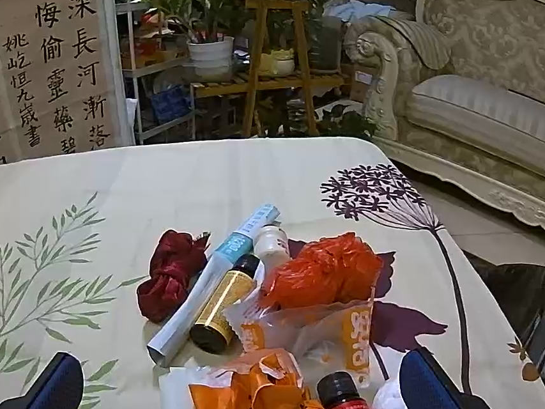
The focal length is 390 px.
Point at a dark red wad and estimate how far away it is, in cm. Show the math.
Pixel: (171, 276)
Edges: (148, 320), (191, 234)
Size in the image = √((191 − 148)² + (320 − 234)²) = 96 px
Real size ≈ 6.6 cm
Depth = focal length × real size ÷ size in the image = 390 × 6.6 ÷ 96 = 26.8 cm
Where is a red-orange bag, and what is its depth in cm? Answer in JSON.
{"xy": [324, 270], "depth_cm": 21.2}
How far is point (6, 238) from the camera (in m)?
0.325
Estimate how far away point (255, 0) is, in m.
1.029
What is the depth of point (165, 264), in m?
0.267
